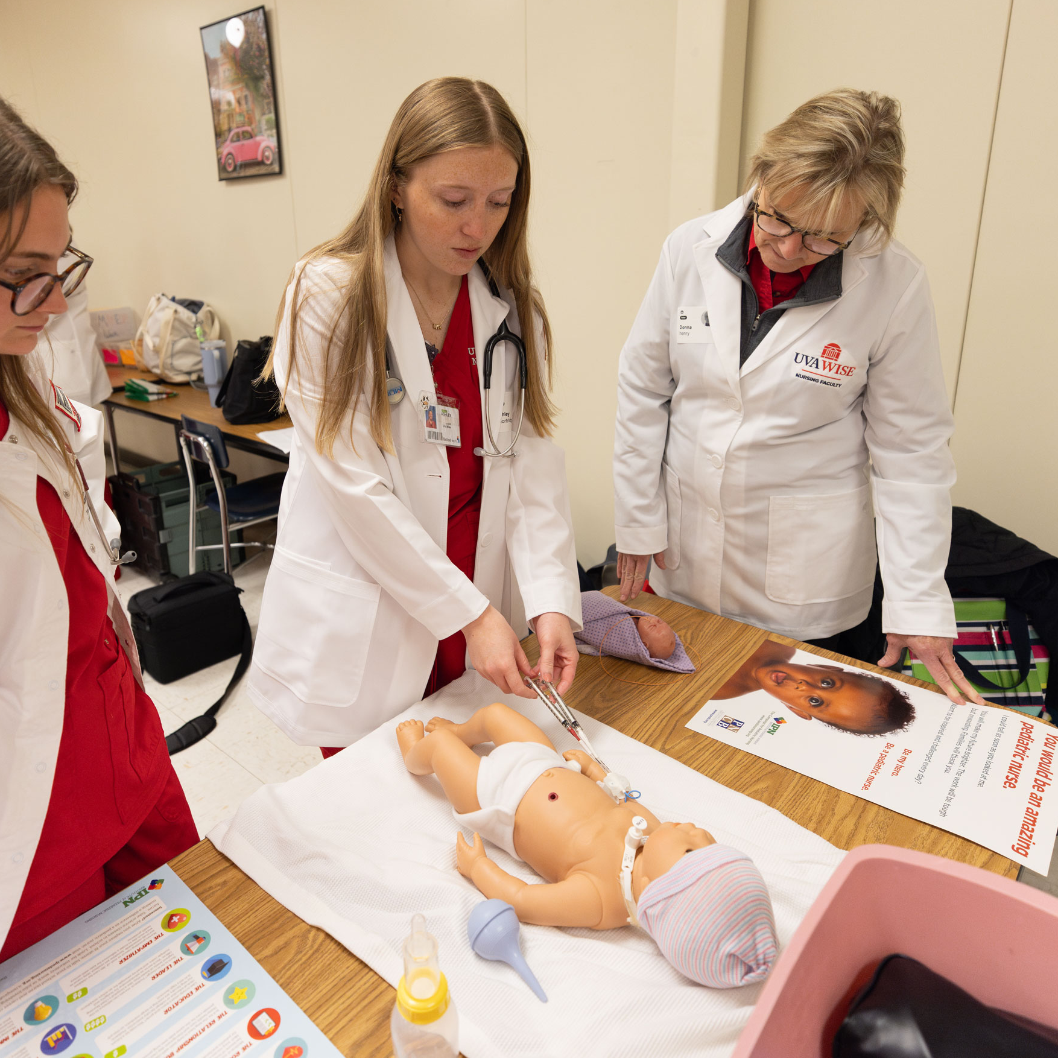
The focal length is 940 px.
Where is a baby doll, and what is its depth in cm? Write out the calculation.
Pixel: (591, 850)
Edges: (399, 727), (772, 959)
Span in the image = √((772 − 399)² + (959 − 727)²) = 439 px
Actual span ≈ 41.7 cm
Depth = focal length × actual span ÷ span in the image = 940 × 41.7 ÷ 439 = 89.3 cm
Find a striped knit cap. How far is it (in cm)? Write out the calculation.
Pixel: (712, 917)
Edges: (676, 865), (756, 981)
Span in the image = √((756 − 676)² + (981 − 865)²) = 141 px
Actual span ≈ 12.0 cm
Depth = focal length × actual span ÷ span in the image = 940 × 12.0 ÷ 141 = 80.0 cm
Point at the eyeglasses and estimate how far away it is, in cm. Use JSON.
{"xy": [35, 282], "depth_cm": 82.9}
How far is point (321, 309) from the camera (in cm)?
119.0
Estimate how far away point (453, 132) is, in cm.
111.9
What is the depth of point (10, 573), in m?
0.87
